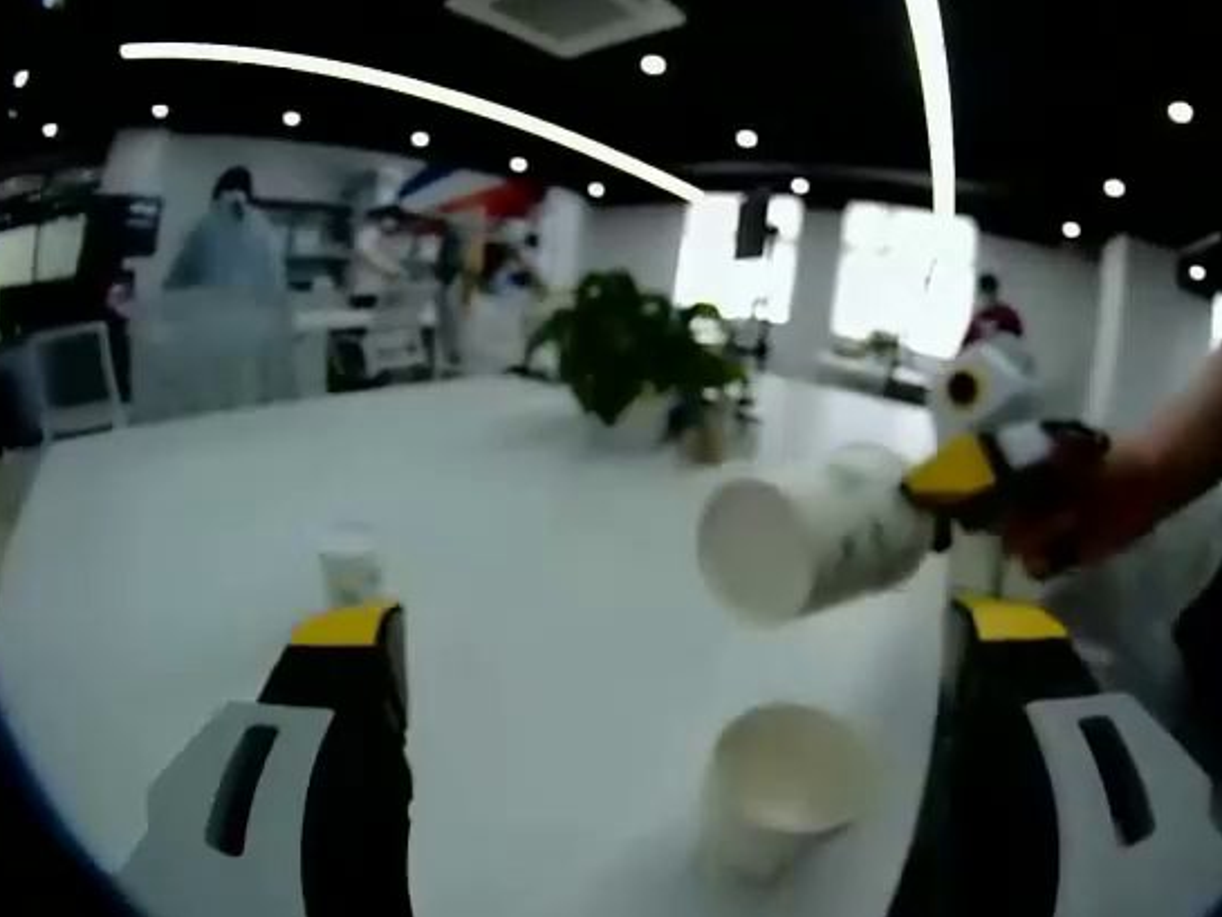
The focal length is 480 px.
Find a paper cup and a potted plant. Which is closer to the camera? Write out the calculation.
Paper cup: at (810, 536), depth ≈ 13.8 cm
Potted plant: at (637, 359), depth ≈ 77.1 cm
Compare the depths: 13.8 < 77.1
Closer to the camera: paper cup
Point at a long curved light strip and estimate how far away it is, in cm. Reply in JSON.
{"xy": [427, 88], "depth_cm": 273.5}
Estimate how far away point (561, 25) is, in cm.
191.8
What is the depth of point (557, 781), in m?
0.216
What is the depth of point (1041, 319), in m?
3.875
